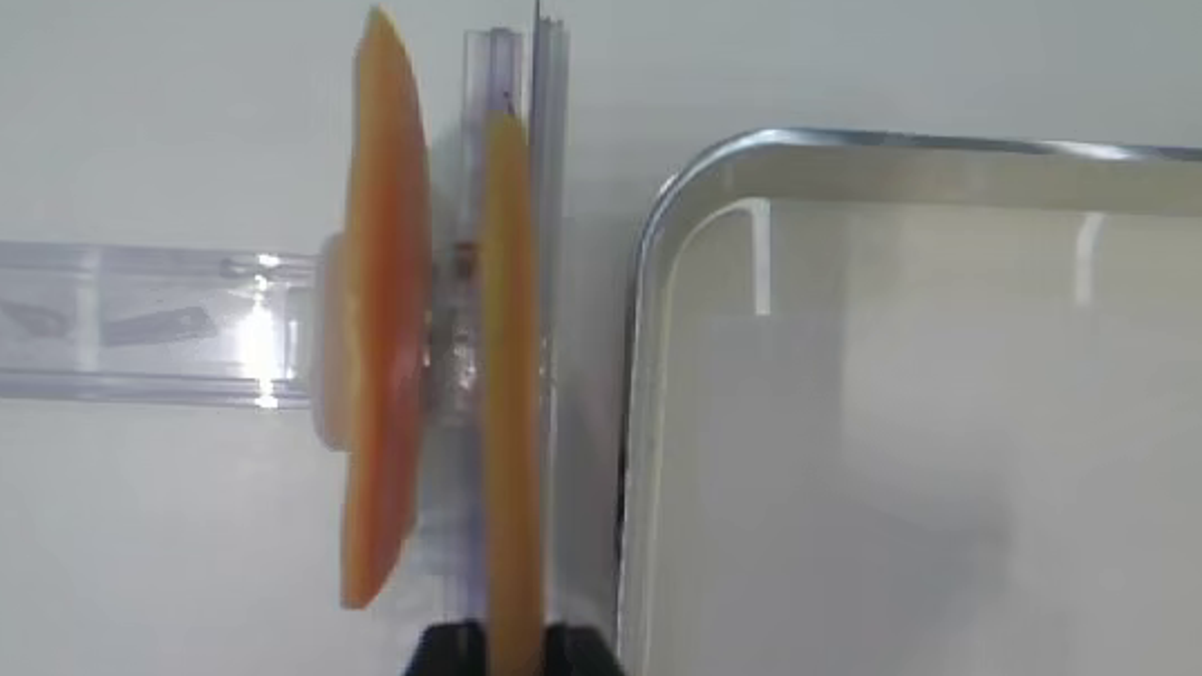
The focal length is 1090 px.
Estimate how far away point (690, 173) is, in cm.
22.5
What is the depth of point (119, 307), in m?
0.245
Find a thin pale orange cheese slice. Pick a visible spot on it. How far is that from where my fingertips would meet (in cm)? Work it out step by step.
Where the fingertips would meet: pixel (515, 673), depth ≈ 12.1 cm
Thin pale orange cheese slice: pixel (386, 216), depth ≈ 14.9 cm
Forward = object depth − fingertip depth = 14.9 − 12.1 = 2.8 cm
Right of the fingertips ≈ -1.7 cm
Down from the fingertips ≈ -5.6 cm
Distance = √(forward² + right² + down²) = √(2.8² + (-1.7)² + (-5.6)²) = 6.5 cm
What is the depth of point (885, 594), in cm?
25.4
